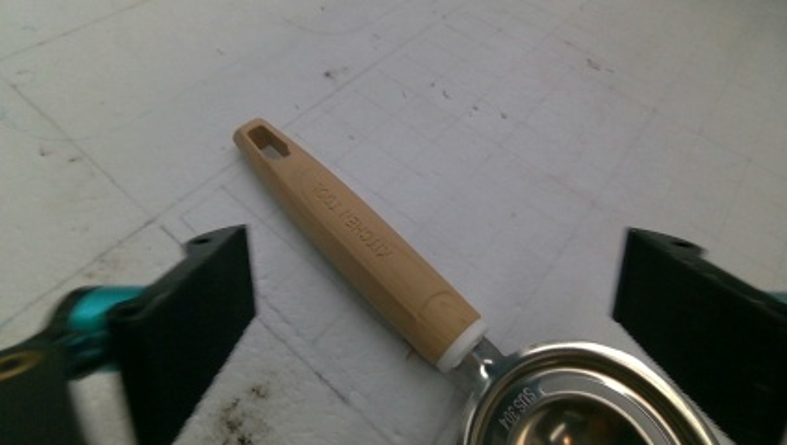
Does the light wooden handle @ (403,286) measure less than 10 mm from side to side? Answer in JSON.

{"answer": false}

